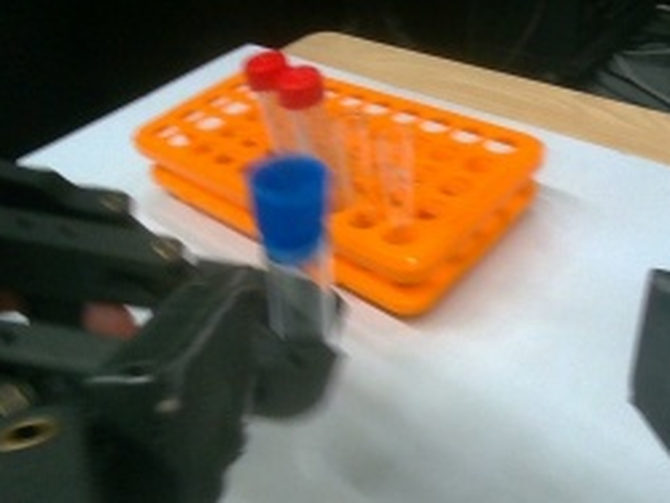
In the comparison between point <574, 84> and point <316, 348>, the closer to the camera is point <316, 348>.
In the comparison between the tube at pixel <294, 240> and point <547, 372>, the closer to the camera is the tube at pixel <294, 240>.
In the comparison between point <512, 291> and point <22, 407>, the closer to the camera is point <22, 407>.
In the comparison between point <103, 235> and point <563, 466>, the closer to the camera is point <103, 235>.
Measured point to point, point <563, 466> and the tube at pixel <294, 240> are 0.172m apart.
